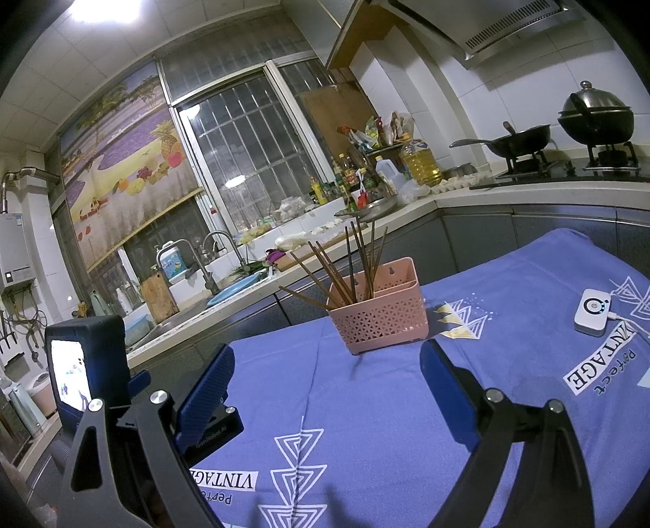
the spot at pixel (x=506, y=382) depth value (cm) = 23.7
estimated depth of the spot at pixel (x=308, y=169) (cm) = 152.7
real distance the spot at pixel (x=157, y=190) to the spot at pixel (x=506, y=382) (cm) = 169.9
